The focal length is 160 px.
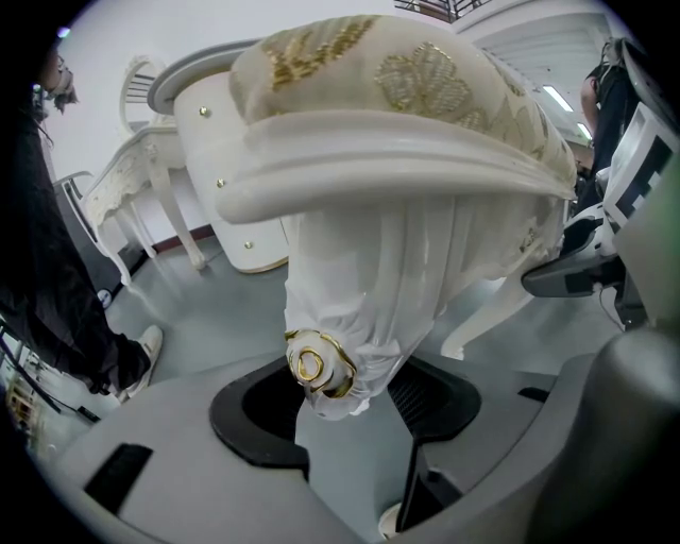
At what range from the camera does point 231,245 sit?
0.515 metres

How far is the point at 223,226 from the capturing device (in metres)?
0.461

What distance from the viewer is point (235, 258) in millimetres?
555

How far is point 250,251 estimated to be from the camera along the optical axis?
1.743 feet

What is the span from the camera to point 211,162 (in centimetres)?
32.6

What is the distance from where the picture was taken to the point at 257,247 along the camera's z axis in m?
0.533

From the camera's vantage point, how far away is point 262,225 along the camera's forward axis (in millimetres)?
503

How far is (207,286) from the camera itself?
0.583 m

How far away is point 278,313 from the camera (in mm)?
460
